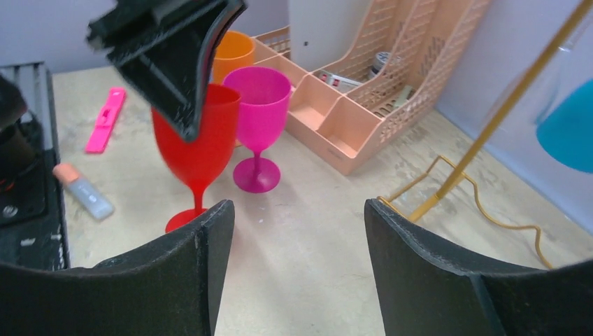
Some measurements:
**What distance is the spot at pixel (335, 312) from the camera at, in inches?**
14.2 in.

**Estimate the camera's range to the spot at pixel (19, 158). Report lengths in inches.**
15.9 in.

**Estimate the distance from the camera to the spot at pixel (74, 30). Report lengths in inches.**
23.2 in.

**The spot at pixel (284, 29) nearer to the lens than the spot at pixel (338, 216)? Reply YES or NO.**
NO.

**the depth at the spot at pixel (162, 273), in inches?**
2.9 in.

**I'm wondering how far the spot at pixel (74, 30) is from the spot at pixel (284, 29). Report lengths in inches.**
16.3 in.

